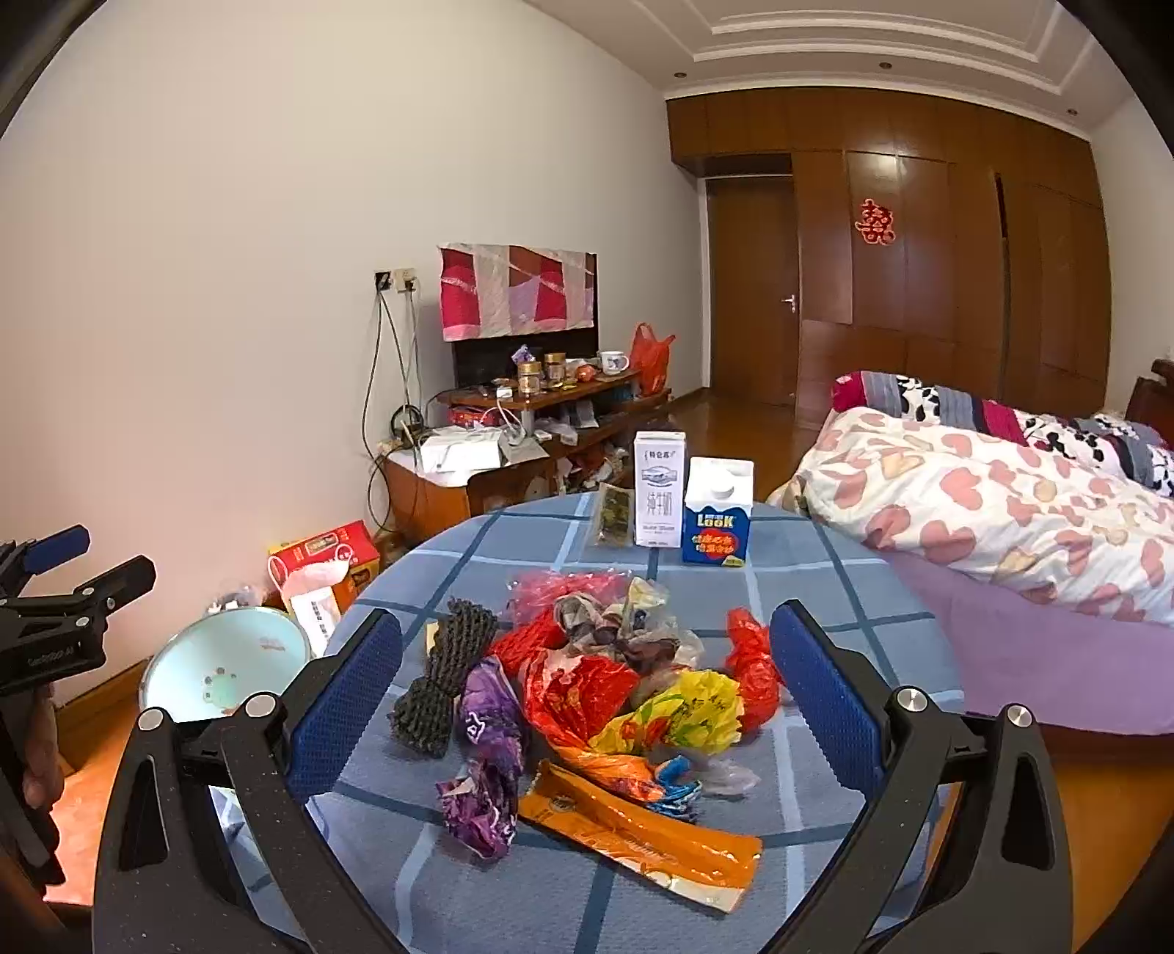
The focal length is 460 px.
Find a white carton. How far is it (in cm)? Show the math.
Location: (658, 452)
Edge pixels: (635, 489), (683, 489)
Span in the image = 683 - 635 = 48 px
Physical span ≈ 5.3 cm
Depth = focal length * physical span / span in the image = 460 * 5.3 / 48 = 50.8 cm
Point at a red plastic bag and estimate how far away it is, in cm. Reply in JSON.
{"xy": [752, 667], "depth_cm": 28.1}
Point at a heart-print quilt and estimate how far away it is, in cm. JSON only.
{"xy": [886, 498], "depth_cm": 71.1}
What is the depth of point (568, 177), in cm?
209.6
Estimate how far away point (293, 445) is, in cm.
128.9
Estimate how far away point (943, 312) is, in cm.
221.7
